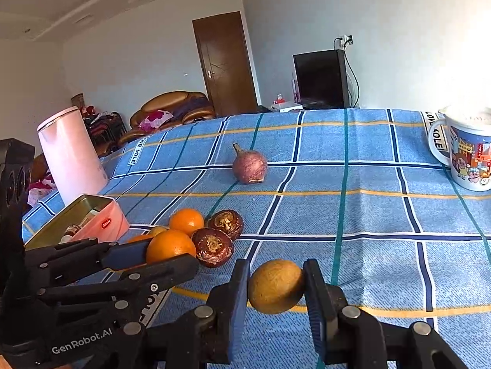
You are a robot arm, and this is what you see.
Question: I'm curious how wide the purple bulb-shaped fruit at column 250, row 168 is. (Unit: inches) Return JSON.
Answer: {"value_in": 1.9}

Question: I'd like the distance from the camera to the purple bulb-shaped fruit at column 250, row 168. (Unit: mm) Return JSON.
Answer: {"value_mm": 316}

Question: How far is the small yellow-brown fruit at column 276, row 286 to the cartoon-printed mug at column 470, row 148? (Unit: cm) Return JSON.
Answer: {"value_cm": 27.5}

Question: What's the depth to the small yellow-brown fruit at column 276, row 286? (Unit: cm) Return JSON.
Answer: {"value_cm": 10.2}

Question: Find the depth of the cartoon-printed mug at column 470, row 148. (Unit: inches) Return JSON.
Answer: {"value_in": 8.2}

